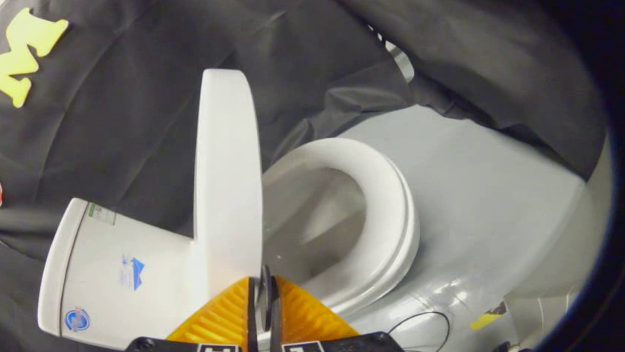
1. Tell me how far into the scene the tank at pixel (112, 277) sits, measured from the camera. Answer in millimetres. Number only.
288
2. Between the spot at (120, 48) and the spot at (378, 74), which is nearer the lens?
spot at (120, 48)
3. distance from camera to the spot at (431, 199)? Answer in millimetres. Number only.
678
